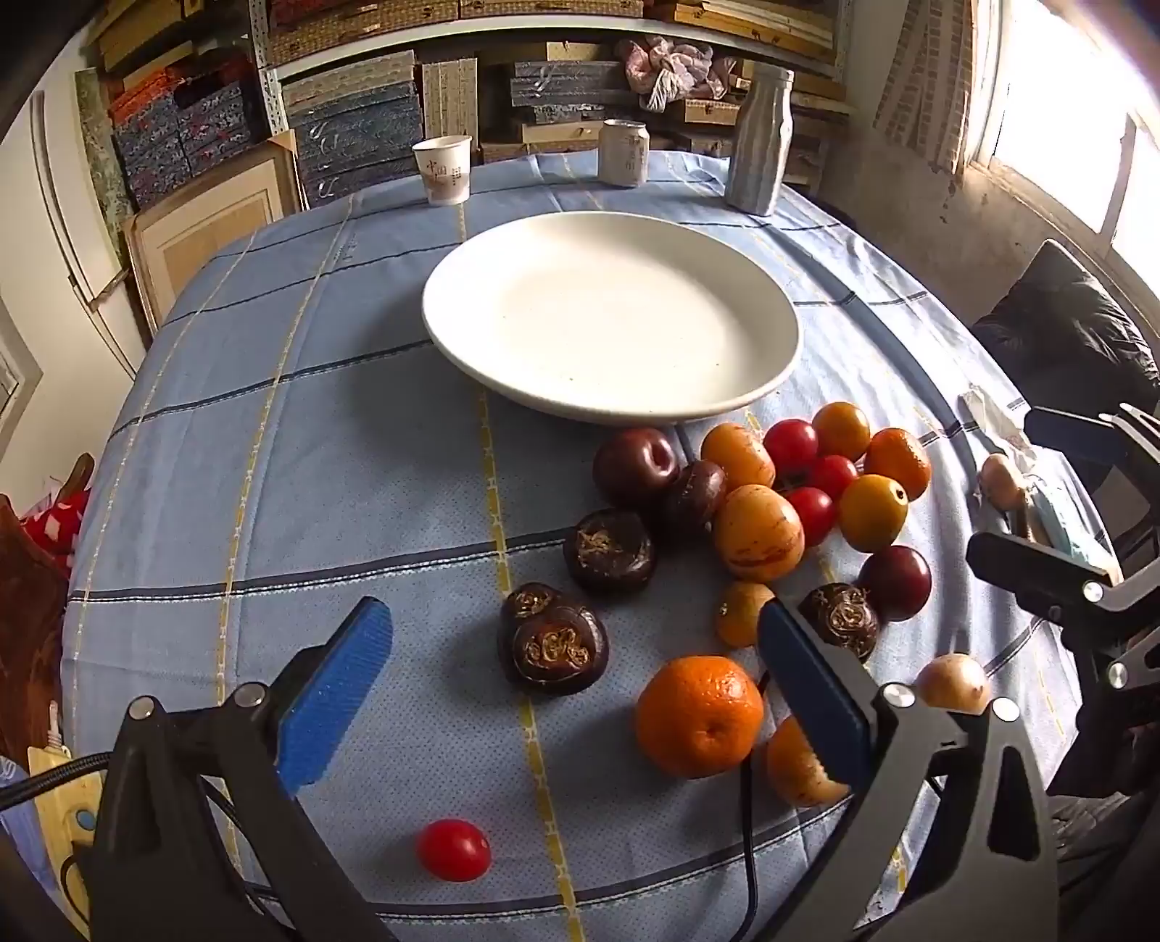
Operator: A rope from the camera is just long enough to reach the small orange seen at (698, 711). Would it reach the small red tomato seen at (815, 508) too?
Robot: No.
Operator: Which horizontal direction in the image must a gripper holding the dark purple-brown fruit seen at (610, 554) go to deliver it to the small red tomato seen at (815, 508), right or left?
Robot: Right.
Operator: If the small orange seen at (698, 711) is ranked as more distant from the camera than the small red tomato seen at (815, 508), is that ranking wrong or correct?
Robot: Wrong.
